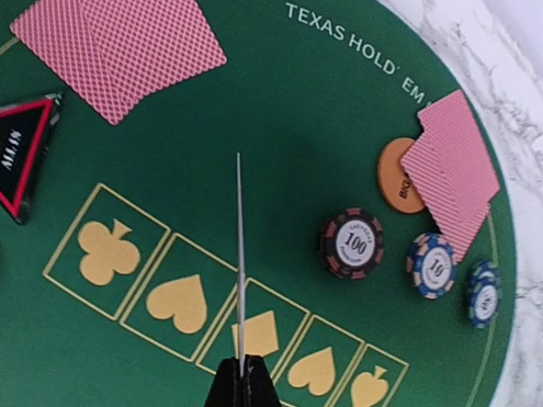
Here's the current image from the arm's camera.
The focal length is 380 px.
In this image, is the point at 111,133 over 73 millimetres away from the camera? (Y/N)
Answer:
Y
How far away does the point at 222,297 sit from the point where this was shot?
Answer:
roughly 191 millimetres
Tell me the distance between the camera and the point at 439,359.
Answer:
roughly 244 millimetres
